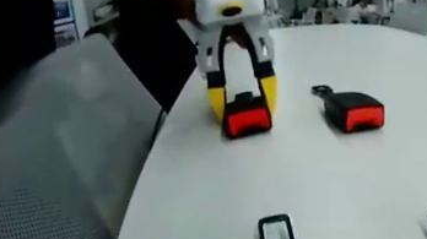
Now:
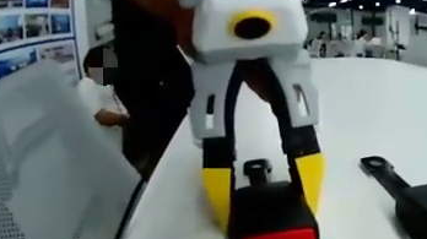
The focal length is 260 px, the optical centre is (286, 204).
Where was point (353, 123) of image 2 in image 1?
[317, 69]
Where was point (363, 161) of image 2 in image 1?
[314, 88]
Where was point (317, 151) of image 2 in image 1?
[272, 74]
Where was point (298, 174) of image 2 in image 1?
[263, 89]
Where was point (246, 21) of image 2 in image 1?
[227, 9]
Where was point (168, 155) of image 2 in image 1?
[180, 96]
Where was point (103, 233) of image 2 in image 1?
[141, 136]
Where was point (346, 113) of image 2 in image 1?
[314, 64]
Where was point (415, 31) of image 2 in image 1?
out of view
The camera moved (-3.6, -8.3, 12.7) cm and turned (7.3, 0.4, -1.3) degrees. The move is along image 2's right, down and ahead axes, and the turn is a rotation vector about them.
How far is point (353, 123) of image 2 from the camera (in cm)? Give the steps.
Same point in image 1: (317, 69)
Lens distortion: too large to triangulate
Estimated depth ≈ 36.2 cm
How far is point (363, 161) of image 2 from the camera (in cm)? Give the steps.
Same point in image 1: (314, 88)
Lens distortion: too large to triangulate
Estimated depth ≈ 25.3 cm
